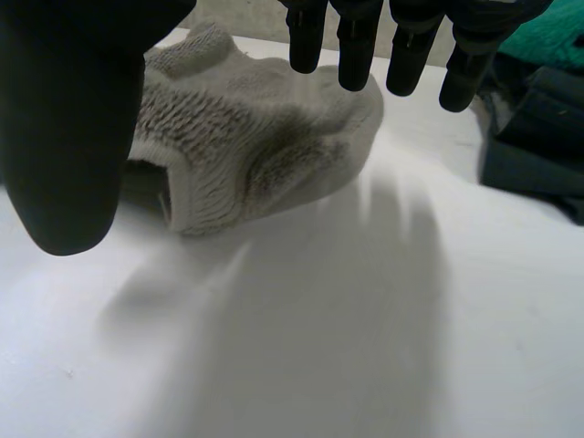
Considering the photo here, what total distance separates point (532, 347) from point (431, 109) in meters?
0.29

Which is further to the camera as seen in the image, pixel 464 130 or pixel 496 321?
pixel 464 130

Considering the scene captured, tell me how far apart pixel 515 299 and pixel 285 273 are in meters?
0.10

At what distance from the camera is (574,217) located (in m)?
0.21

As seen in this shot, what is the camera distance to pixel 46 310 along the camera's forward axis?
4.99 inches

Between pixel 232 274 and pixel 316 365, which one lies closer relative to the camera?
pixel 316 365

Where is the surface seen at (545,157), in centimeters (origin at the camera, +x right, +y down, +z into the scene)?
(17.1, -3.9, 23.7)

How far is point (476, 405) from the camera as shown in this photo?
11.6 cm

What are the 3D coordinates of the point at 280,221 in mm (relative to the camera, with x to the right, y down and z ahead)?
(-4, 3, 176)

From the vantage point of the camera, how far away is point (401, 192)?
8.67 inches

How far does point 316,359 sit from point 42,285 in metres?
0.11

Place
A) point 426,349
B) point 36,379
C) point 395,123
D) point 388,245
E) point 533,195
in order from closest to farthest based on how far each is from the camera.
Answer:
point 36,379 → point 426,349 → point 388,245 → point 533,195 → point 395,123

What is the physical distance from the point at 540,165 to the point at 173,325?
240 millimetres

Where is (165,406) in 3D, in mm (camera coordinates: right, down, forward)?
(-37, 57, 106)

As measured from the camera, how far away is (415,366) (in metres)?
0.12

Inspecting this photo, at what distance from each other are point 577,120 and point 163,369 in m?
0.26

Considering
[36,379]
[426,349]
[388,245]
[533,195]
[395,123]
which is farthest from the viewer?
[395,123]

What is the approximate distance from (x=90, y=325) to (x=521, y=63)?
36.0cm

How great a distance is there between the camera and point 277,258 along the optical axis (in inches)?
6.20

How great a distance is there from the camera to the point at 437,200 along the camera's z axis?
21.8cm

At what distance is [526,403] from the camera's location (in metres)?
0.12

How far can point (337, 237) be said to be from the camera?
0.17 meters

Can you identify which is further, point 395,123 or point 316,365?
point 395,123
